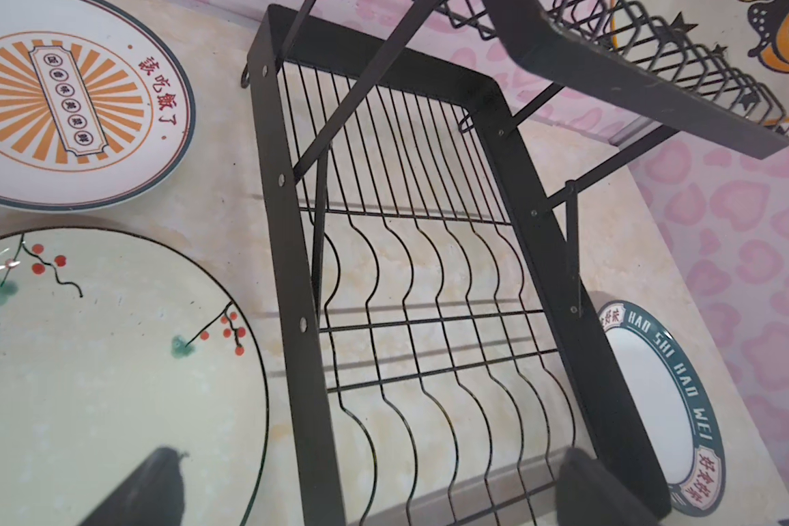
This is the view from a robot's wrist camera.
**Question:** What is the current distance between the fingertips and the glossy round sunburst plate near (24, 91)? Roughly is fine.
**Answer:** 13 inches

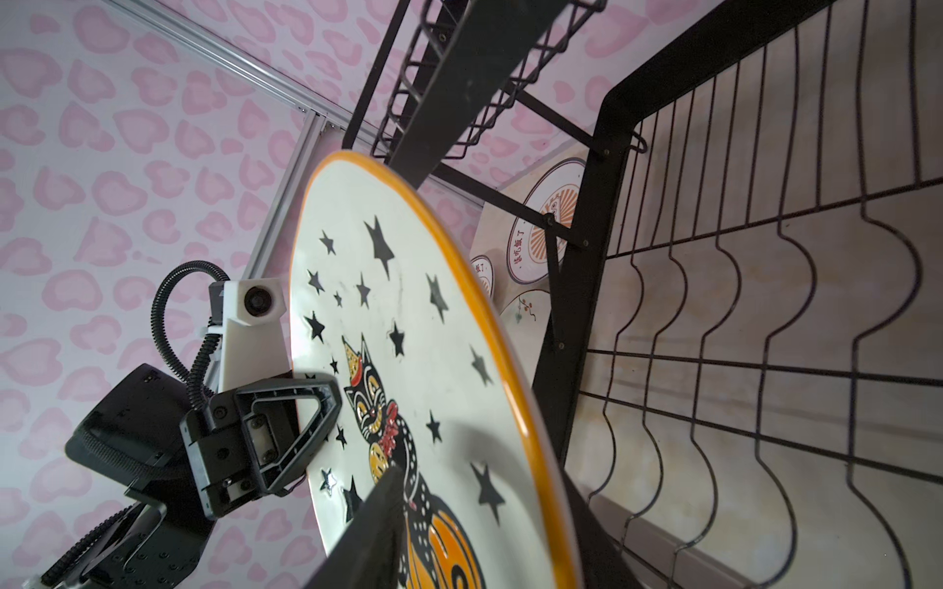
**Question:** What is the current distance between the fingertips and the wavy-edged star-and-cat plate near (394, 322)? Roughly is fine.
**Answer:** 2 inches

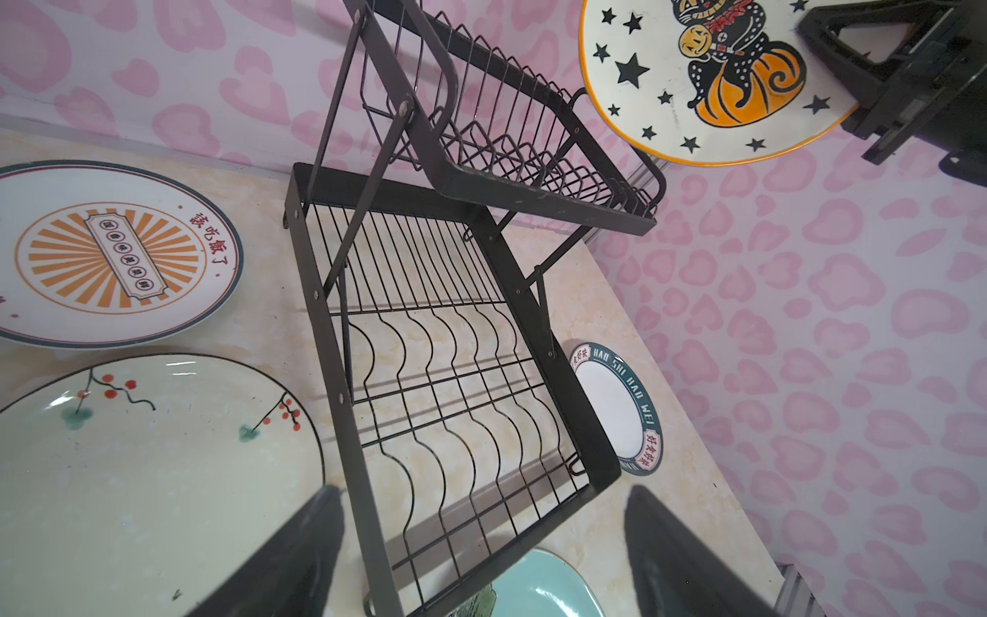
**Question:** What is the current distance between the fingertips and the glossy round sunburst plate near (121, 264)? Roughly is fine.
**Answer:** 15 inches

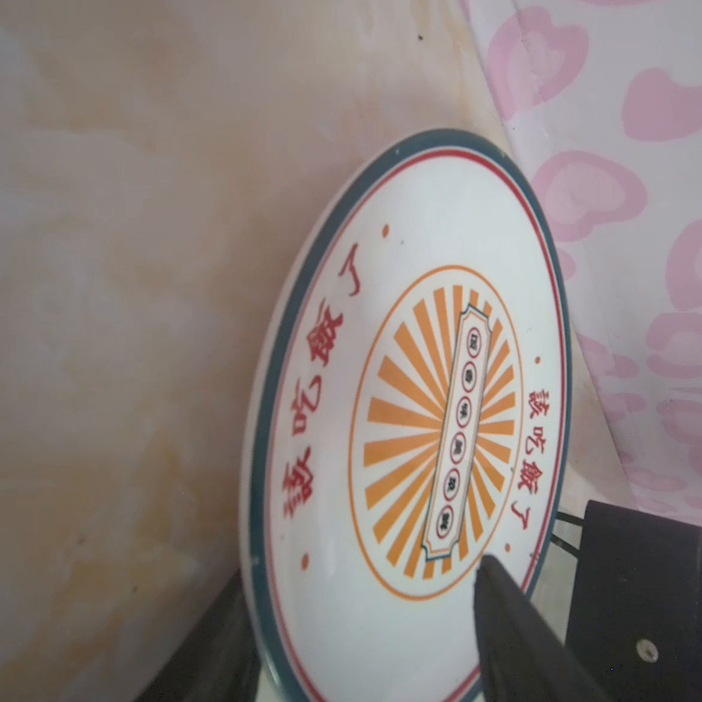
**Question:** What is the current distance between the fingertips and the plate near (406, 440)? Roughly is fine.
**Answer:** 2 inches

